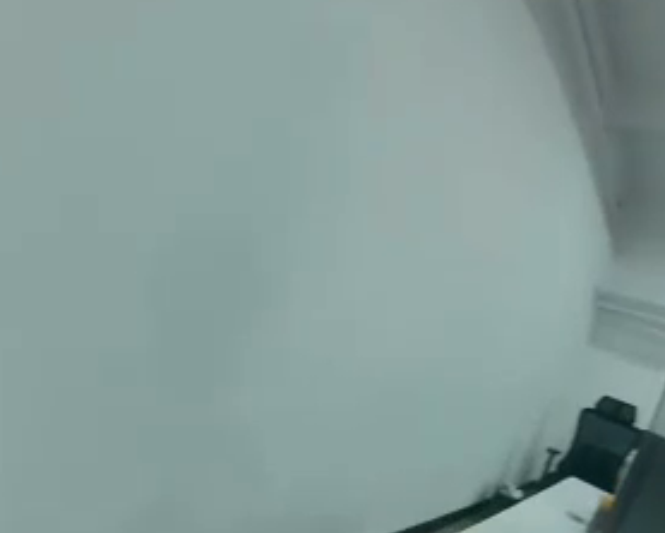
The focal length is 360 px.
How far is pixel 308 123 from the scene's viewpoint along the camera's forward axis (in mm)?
955

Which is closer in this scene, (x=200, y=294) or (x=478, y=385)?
(x=200, y=294)

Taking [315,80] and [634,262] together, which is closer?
[315,80]

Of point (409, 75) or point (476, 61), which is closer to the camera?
point (409, 75)

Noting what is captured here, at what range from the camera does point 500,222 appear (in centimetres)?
156.6

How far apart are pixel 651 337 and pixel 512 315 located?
7.269 ft

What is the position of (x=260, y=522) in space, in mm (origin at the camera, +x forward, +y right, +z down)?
(989, -278, 776)

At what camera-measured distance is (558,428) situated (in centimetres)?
274.8

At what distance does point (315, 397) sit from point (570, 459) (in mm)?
2276

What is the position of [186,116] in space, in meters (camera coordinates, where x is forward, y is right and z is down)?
(0.788, -0.307, -0.315)

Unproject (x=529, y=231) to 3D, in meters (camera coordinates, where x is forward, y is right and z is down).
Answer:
(1.760, 1.004, -0.231)

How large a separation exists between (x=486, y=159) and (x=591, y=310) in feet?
8.08

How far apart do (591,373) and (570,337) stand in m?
0.86

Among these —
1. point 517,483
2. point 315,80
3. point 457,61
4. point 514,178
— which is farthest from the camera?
point 517,483

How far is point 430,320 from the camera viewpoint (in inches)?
53.96

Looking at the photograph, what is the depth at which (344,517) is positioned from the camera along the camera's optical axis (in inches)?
47.77

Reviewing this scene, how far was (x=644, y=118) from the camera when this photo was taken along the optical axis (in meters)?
2.25

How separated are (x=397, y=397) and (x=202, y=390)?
0.74m

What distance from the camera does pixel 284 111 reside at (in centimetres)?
91.5

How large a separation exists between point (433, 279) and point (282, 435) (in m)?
0.77

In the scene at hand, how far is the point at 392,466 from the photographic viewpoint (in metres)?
1.35

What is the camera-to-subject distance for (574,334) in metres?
2.60

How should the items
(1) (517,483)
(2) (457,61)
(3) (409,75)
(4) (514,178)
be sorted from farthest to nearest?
1. (1) (517,483)
2. (4) (514,178)
3. (2) (457,61)
4. (3) (409,75)
